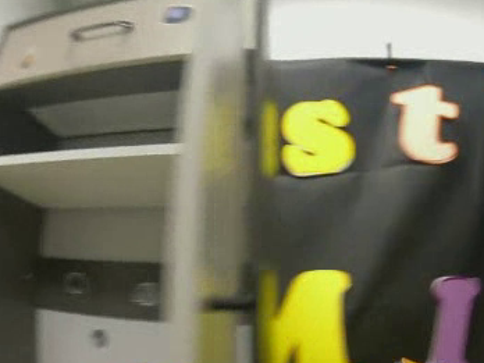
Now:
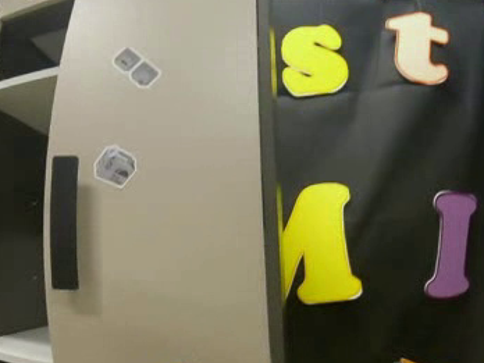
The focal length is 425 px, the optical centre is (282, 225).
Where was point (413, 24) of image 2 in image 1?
[422, 98]
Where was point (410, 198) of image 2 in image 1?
[411, 283]
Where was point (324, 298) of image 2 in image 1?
out of view
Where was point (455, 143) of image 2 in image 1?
[460, 225]
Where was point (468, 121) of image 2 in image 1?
[474, 201]
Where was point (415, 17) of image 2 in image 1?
[423, 90]
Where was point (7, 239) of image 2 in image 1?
[0, 314]
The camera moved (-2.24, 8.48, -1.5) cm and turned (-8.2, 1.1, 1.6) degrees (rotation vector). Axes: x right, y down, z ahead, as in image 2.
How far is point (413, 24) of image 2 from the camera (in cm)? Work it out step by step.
Same point in image 1: (422, 98)
Lens distortion: too large to triangulate
Depth by eye ≈ 101.7 cm
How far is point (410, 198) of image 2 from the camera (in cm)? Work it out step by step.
Same point in image 1: (411, 283)
Lens distortion: too large to triangulate
Depth by eye ≈ 97.4 cm
